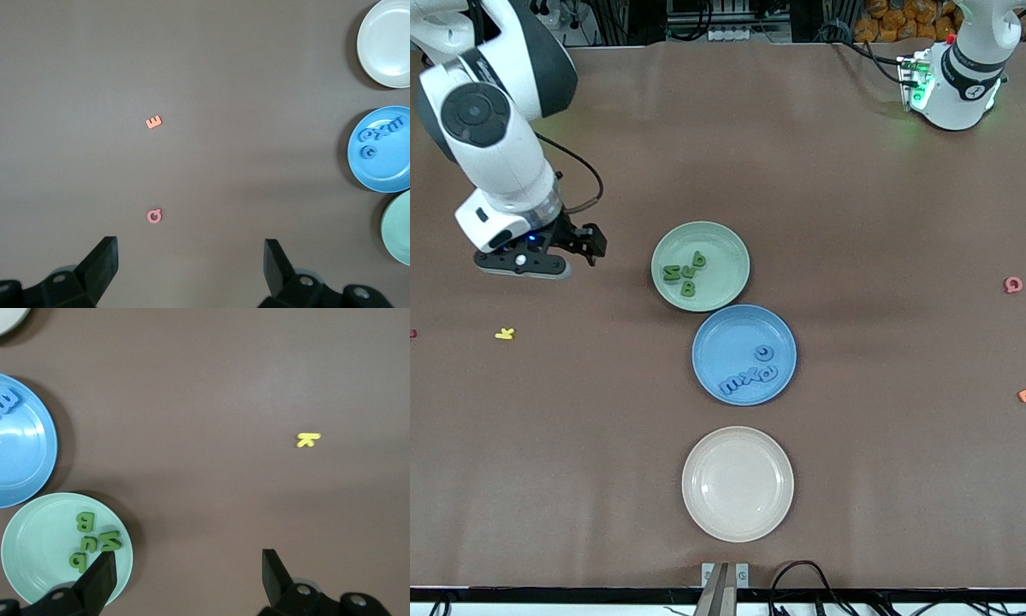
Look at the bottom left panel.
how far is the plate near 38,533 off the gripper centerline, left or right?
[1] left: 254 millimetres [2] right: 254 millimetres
[1] left: 254 millimetres
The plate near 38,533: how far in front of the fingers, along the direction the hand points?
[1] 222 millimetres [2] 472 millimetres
[1] 222 millimetres
